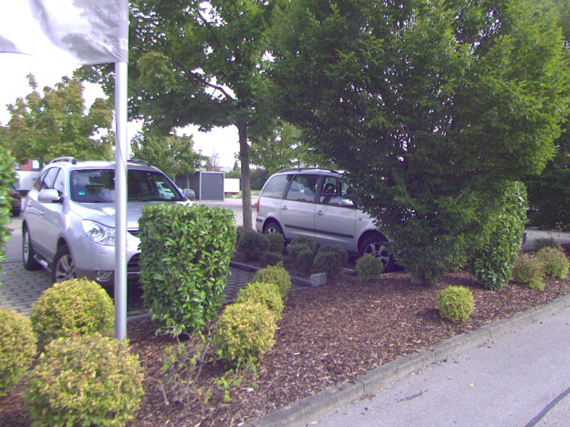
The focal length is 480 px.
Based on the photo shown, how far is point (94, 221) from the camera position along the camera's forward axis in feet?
17.3

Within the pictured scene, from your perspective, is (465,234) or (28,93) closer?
(465,234)

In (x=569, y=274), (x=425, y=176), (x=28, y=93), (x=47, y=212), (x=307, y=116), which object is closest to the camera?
(x=425, y=176)

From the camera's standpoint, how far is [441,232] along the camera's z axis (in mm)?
5760

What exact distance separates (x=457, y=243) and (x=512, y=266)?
4.63 ft

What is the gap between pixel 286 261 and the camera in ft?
27.3

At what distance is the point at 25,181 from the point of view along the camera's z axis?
7.91 feet

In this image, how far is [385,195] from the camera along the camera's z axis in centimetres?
537

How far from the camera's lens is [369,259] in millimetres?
6702

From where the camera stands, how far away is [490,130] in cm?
475

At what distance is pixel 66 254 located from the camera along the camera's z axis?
18.4ft

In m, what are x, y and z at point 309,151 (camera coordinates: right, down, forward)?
(0.30, -0.72, 5.68)

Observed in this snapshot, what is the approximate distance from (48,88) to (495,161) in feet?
58.8

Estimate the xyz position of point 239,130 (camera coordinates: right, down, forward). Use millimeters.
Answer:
(-858, -1507, 8942)

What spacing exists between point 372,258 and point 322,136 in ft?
6.56

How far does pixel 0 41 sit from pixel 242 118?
5048 mm

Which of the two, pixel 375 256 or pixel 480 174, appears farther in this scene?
pixel 375 256

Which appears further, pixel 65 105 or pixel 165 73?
pixel 65 105

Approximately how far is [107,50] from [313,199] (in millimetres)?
5905

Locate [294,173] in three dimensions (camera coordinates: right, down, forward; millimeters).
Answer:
(201, -796, 9807)

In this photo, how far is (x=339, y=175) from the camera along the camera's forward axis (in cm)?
564

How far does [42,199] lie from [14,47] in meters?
3.02

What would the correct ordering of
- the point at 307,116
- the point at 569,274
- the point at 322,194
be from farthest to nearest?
the point at 322,194, the point at 569,274, the point at 307,116
